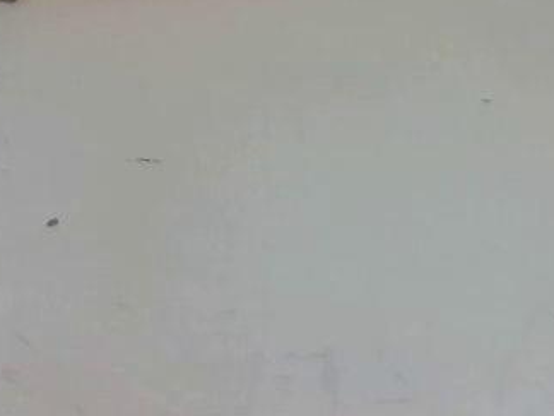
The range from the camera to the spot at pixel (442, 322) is 316 mm.
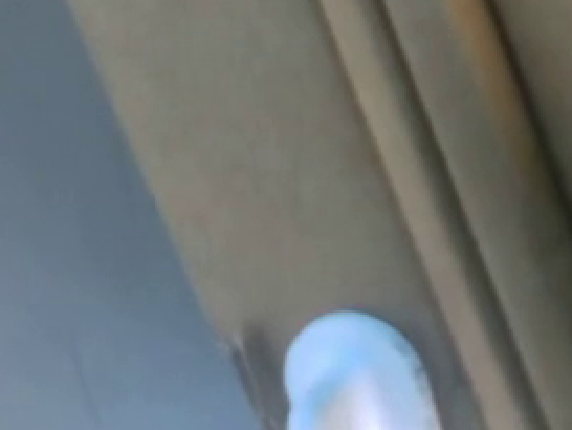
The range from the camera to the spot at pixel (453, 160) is 117 mm.
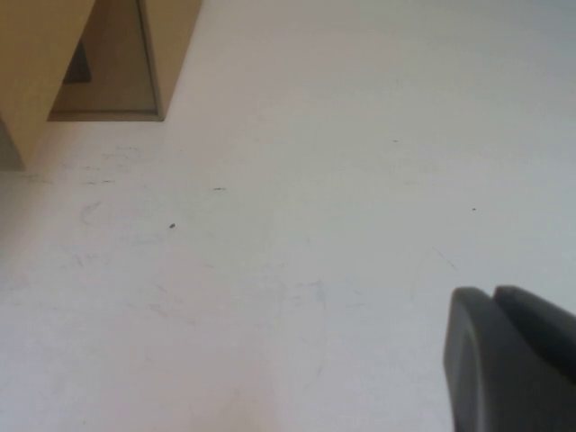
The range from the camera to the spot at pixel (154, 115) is 447 mm.
